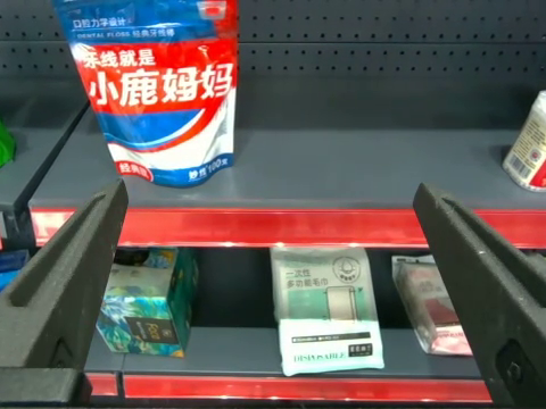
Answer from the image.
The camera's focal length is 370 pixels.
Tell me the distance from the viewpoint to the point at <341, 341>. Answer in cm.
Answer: 61.8 cm
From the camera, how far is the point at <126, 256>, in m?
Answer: 0.544 m
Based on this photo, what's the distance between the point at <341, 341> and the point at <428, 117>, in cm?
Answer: 37.0 cm
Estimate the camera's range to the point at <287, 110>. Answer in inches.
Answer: 19.5 in
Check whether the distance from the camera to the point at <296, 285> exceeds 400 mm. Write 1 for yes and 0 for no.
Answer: 1
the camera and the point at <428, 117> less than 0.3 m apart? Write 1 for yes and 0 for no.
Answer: 0
